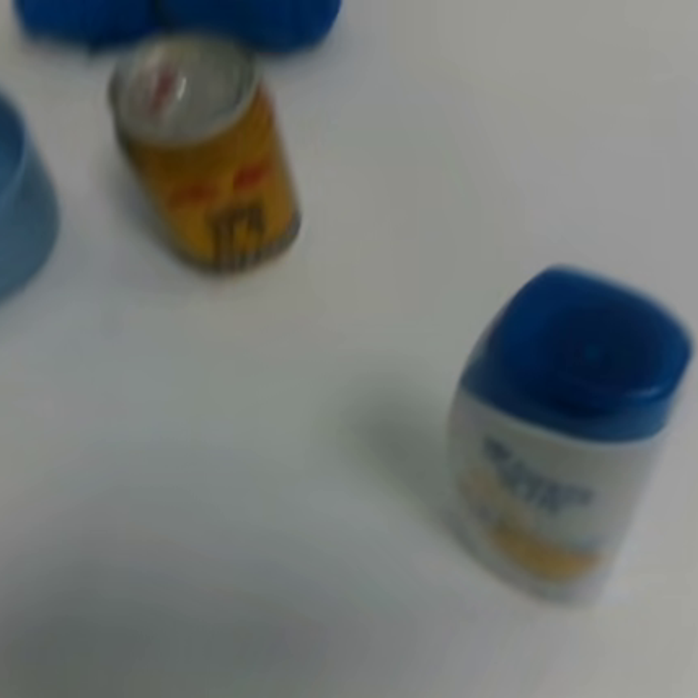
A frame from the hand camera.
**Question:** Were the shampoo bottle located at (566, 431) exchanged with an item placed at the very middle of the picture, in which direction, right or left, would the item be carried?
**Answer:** Right

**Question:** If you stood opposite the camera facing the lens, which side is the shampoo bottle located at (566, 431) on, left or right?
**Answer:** Left

